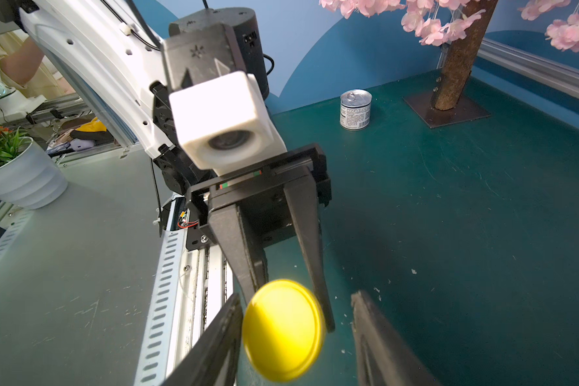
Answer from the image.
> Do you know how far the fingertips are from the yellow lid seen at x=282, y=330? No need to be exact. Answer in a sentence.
The Euclidean distance from the gripper fingertips to the yellow lid seen at x=282, y=330 is 1 centimeter.
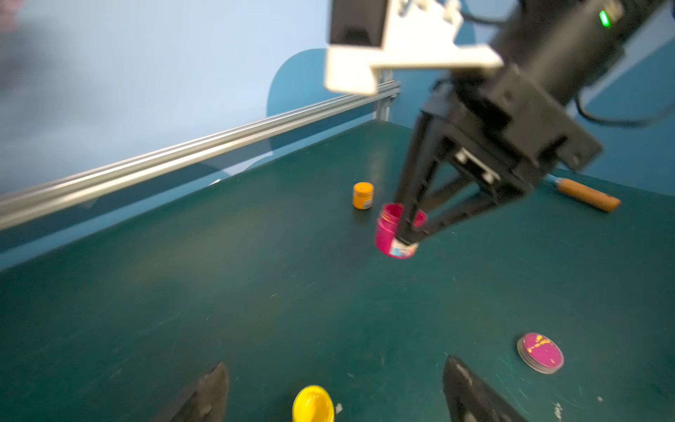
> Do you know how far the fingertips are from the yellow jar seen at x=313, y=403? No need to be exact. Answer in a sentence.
The Euclidean distance from the gripper fingertips to the yellow jar seen at x=313, y=403 is 12 centimeters.
